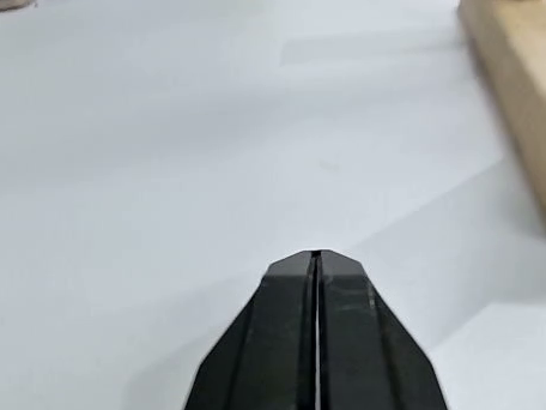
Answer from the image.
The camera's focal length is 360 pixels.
> The board at (544, 127) — depth? Round it. Use a full sentence.
The depth of the board at (544, 127) is 13 centimeters.
> The spot at pixel (139, 337) — depth? Round it. Use a full sentence.
The depth of the spot at pixel (139, 337) is 11 centimeters.
> The spot at pixel (475, 2) — depth? Round it. Use a full sentence.
The depth of the spot at pixel (475, 2) is 22 centimeters.
> The spot at pixel (217, 255) — depth? Round it. Use a full sentence.
The depth of the spot at pixel (217, 255) is 13 centimeters.
> The spot at pixel (513, 396) — depth? Round it. Use a full sentence.
The depth of the spot at pixel (513, 396) is 8 centimeters.
> The spot at pixel (545, 307) — depth? Round it. Use a full sentence.
The depth of the spot at pixel (545, 307) is 9 centimeters.
> Find the distance between the spot at pixel (242, 233) and the camera. Round it. Use a full sentence.
From the viewpoint of this photo, the spot at pixel (242, 233) is 13 centimeters away.
